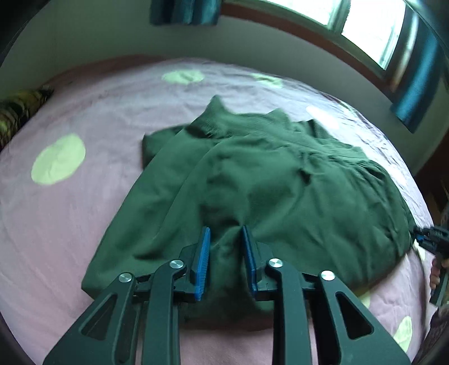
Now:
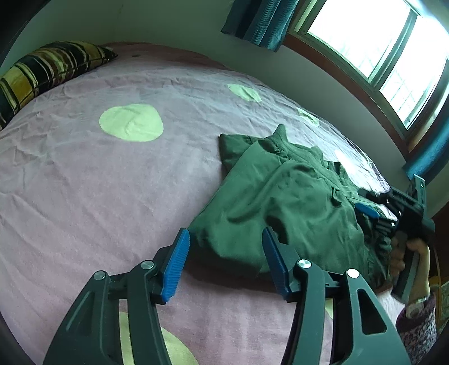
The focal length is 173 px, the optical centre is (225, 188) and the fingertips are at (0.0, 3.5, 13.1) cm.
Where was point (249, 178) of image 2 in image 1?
[155, 190]
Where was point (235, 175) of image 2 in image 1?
[137, 192]
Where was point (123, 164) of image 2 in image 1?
[48, 211]
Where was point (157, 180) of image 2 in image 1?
[75, 218]
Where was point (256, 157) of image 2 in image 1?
[172, 153]
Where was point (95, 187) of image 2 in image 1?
[32, 243]
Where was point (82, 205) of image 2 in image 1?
[27, 264]
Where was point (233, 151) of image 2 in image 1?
[153, 152]
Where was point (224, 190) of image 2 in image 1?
[118, 219]
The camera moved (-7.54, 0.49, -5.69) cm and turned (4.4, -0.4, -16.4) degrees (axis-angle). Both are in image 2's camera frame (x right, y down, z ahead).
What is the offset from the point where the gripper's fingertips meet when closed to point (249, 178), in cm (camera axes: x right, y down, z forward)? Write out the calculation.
In image 1: (155, 190)
Lens distortion: small
Without the rotation = (155, 190) rotated by (-4.4, 0.4, 16.4) degrees = (157, 183)
Disparity in x = 157 − 249 = -92 px
Pixels from centre = 157 − 225 = -68 px
Depth = (focal length × move right − pixels from centre × move ahead) ÷ disparity = (173 × (-7.54) − (-68) × (-5.69)) ÷ (-92) = (-1304.42 − 386.92) ÷ (-92) = -1691.34 ÷ (-92) = 18.4 cm
Right of the camera = (x − centre x) × depth ÷ focal length = (249 − 225) × 18.4 ÷ 173 = 2.6 cm
Down from the camera = (y − centre y) × depth ÷ focal length = (178 − 188) × 18.4 ÷ 173 = -1.1 cm
Offset = (right, down, depth) − fingertips = (2.6, -1.1, 18.4) − (0.0, 3.5, 13.1) = (2.6, -4.6, 5.3) cm
Is that point where the fingertips would close? no
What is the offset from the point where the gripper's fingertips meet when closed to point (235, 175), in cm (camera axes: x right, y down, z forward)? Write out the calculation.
In image 1: (137, 192)
Lens distortion: small
Without the rotation = (137, 192) rotated by (-4.4, 0.4, 16.4) degrees = (139, 180)
Disparity in x = 139 − 235 = -96 px
Pixels from centre = 139 − 225 = -86 px
Depth = (focal length × move right − pixels from centre × move ahead) ÷ disparity = (173 × (-7.54) − (-86) × (-5.69)) ÷ (-96) = (-1304.42 − 489.34) ÷ (-96) = -1793.76 ÷ (-96) = 18.7 cm
Right of the camera = (x − centre x) × depth ÷ focal length = (235 − 225) × 18.7 ÷ 173 = 1.1 cm
Down from the camera = (y − centre y) × depth ÷ focal length = (175 − 188) × 18.7 ÷ 173 = -1.4 cm
Offset = (right, down, depth) − fingertips = (1.1, -1.4, 18.7) − (0.0, 3.5, 13.1) = (1.1, -4.9, 5.6) cm
Is that point where the fingertips would close? no
